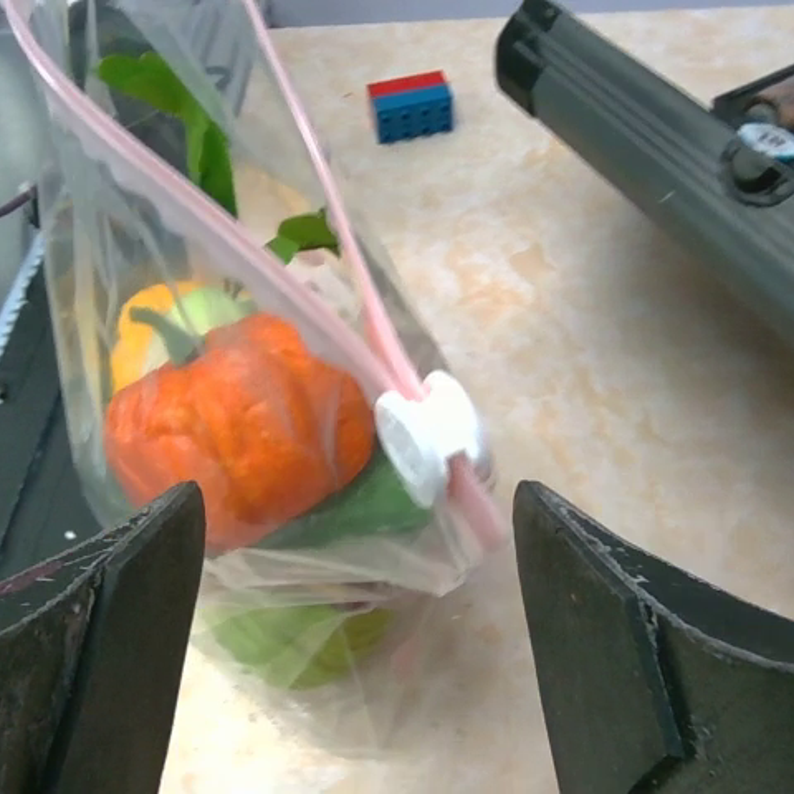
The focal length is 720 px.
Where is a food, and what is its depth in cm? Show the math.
Position in the image: (243, 420)
Edge pixels: (236, 547), (242, 319)
Size in pixels = sqrt((242 - 236)^2 + (547 - 319)^2) = 228 px
Physical size: about 6.1 cm
Depth = focal length * physical size / size in pixels = 720 * 6.1 / 228 = 19.3 cm
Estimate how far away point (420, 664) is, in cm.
35.7
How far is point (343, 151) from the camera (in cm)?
58.9
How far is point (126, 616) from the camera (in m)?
0.10
